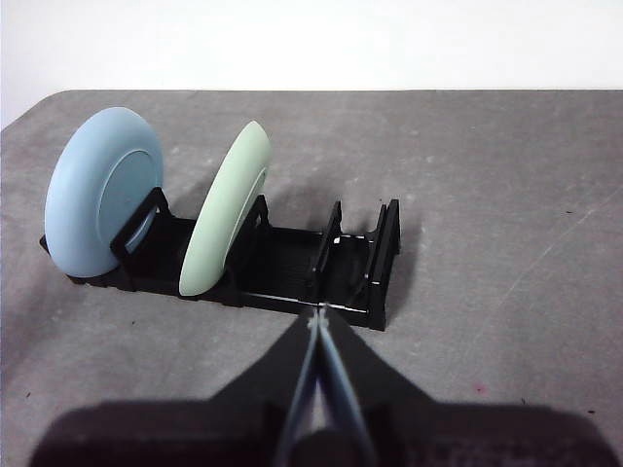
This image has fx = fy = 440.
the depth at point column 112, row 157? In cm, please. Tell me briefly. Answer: Somewhere near 45.2 cm.
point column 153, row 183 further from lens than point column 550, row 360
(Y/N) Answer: Y
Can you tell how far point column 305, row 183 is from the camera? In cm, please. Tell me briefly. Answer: I'd estimate 64.4 cm.
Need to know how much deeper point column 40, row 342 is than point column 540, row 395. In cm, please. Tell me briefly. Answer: by 11.5 cm
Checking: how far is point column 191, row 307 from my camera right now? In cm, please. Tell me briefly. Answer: Somewhere near 51.1 cm.
